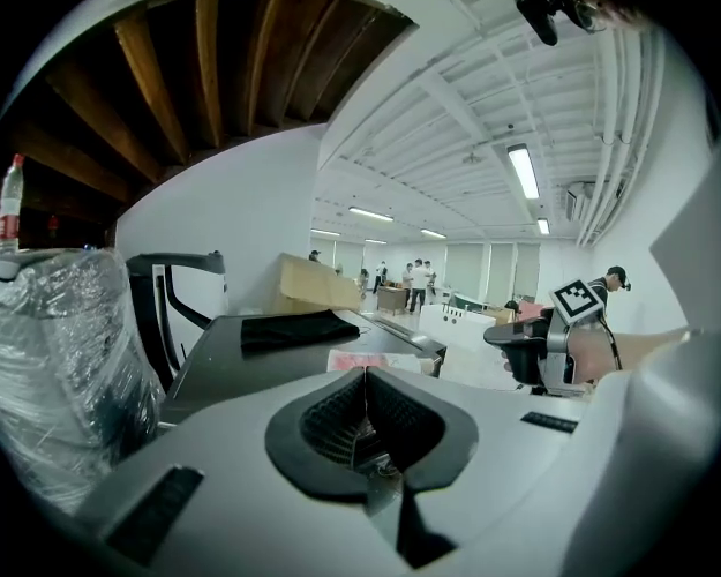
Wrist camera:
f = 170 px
Note to self: check how much farther the point at x=397, y=225 is from the camera than the point at x=275, y=185. Use centimetres.
Answer:
348 centimeters
How big is the depth gap between the point at x=453, y=159 and the point at x=270, y=321 (centimetres)?
Answer:
122 centimeters
Next, the distance between the point at x=453, y=159 and the point at x=275, y=185. Use centimetres.
Answer:
217 centimeters
I need the depth offset of the point at x=481, y=260 relative to the point at x=434, y=368, please. Use centimetres.
Answer:
394 centimeters
please estimate depth for the point at x=383, y=180
Use centimetres.
Answer:
255 centimeters
Report the point-to-point distance between the point at x=434, y=368 and the point at x=383, y=180. Use centimetres.
Answer:
294 centimeters
The point at x=397, y=225 is how far from the point at x=481, y=260 (centimetres)?
Answer:
261 centimeters
